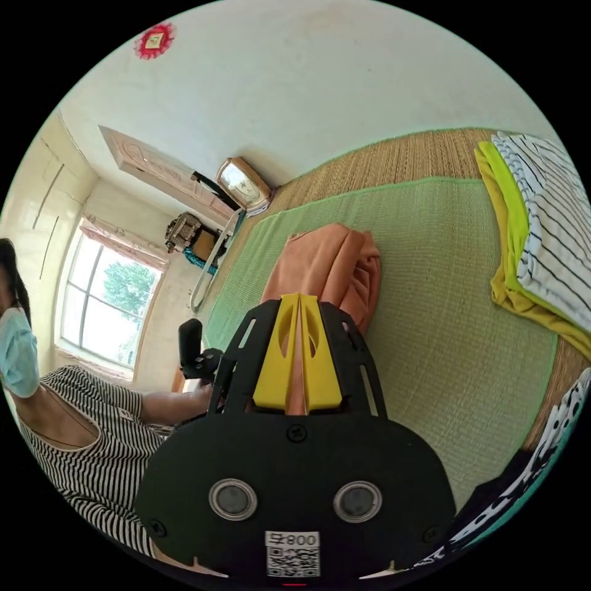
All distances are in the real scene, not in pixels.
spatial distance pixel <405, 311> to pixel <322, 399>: 24.0 cm
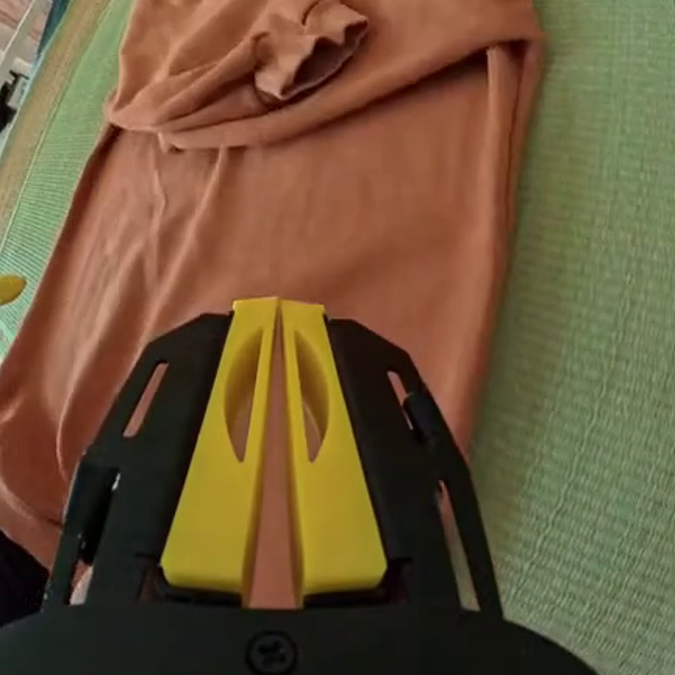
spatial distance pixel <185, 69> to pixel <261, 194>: 19.4 cm
